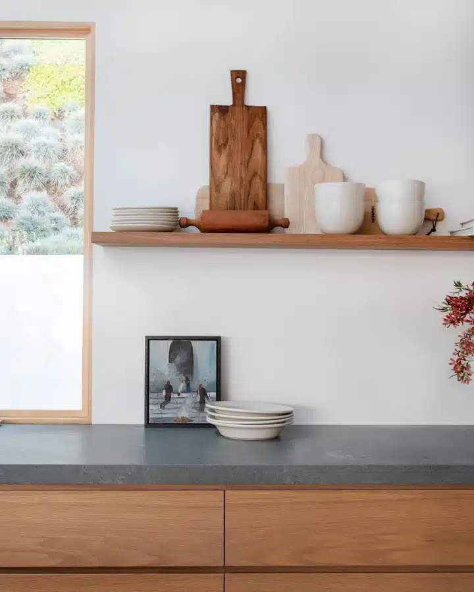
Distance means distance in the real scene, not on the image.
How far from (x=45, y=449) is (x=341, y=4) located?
1.78 meters

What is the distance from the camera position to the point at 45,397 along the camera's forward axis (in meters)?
2.19

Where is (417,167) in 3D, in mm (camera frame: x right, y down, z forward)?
(641, -457, 2193)

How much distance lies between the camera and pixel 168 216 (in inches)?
78.8

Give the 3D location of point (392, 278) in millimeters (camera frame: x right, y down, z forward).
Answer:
(547, -62, 2182)

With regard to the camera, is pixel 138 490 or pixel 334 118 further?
pixel 334 118

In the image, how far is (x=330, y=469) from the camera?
1595mm

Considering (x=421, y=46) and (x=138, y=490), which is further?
(x=421, y=46)

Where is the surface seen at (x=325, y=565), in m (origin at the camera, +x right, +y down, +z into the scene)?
(0.23, 0.69, 1.59)

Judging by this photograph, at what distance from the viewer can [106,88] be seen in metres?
2.17

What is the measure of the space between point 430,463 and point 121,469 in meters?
0.80

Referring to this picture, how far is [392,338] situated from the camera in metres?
2.18

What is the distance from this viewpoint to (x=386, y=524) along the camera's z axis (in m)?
1.60

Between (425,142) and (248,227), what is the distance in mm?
725

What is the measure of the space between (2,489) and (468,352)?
1.39 meters

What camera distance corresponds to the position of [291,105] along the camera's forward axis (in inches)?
85.9

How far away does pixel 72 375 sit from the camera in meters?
2.20

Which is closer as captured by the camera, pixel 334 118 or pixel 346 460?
pixel 346 460

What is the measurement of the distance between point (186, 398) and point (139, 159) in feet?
2.78

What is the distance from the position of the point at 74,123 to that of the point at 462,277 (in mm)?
1485

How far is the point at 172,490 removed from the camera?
159cm
